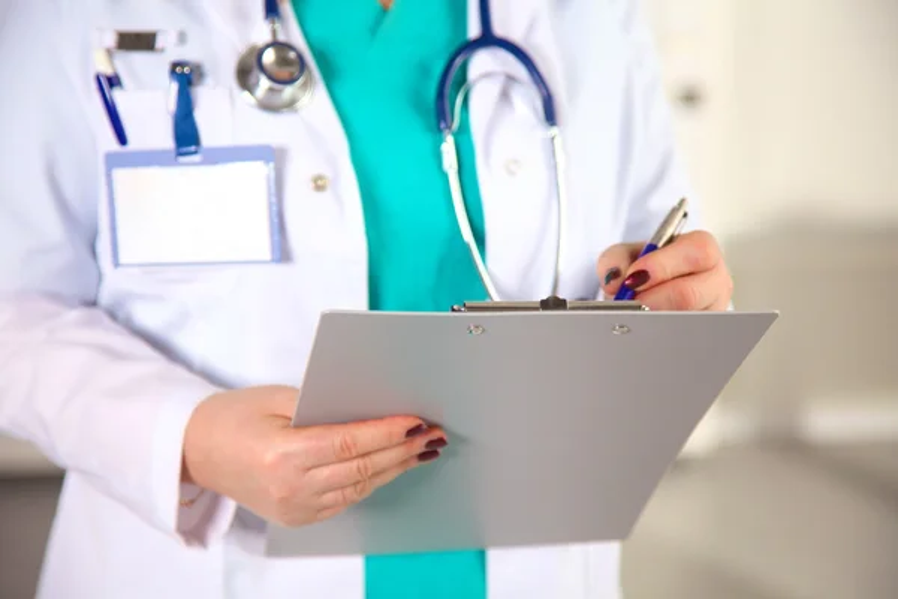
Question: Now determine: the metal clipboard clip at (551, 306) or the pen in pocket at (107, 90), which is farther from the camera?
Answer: the pen in pocket

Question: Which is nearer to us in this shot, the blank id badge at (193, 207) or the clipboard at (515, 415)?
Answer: the clipboard

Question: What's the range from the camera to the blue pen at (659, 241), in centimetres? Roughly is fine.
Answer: around 70 centimetres

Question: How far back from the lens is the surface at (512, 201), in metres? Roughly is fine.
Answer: around 0.77 metres

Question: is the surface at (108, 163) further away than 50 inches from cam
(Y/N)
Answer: N

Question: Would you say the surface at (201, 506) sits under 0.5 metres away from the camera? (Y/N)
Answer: N

